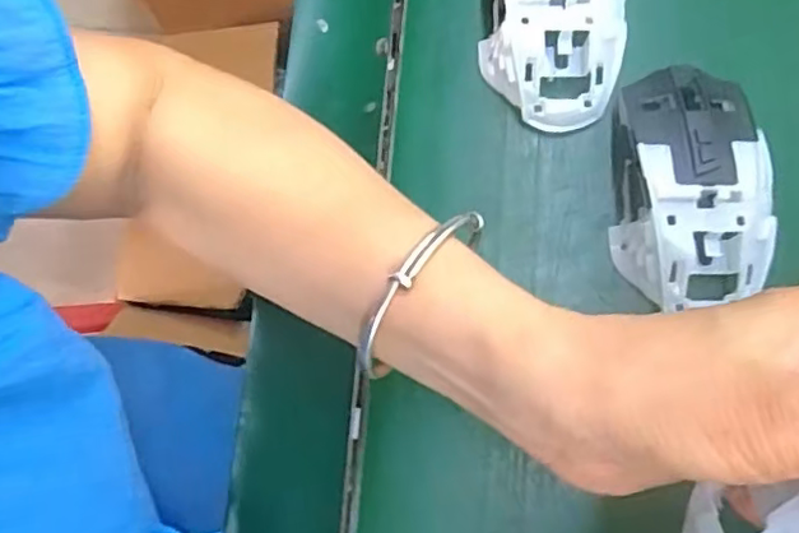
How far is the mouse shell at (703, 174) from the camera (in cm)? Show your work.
Endpoints: (691, 66), (691, 308)
Actual span ≈ 10.7 cm
Span in pixels = 308 - 66 = 242 px
Focal length ≈ 730 px
Depth = focal length × actual span / span in pixels = 730 × 10.7 / 242 = 32.3 cm
